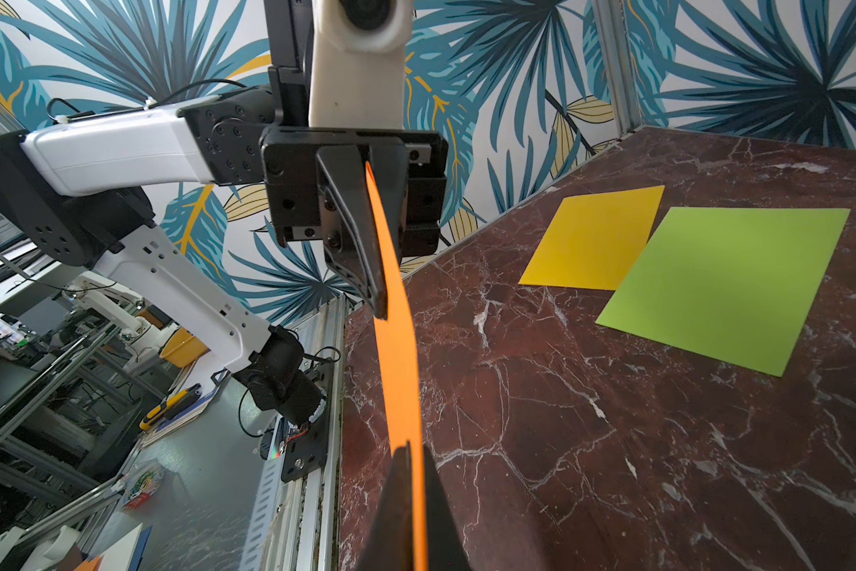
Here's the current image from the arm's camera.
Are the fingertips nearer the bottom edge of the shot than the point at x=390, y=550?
no

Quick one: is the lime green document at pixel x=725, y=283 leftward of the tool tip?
no

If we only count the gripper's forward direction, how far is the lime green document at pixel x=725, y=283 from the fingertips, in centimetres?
24.0

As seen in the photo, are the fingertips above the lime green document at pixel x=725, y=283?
no

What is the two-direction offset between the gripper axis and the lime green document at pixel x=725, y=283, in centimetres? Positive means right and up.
[32.7, -6.9]

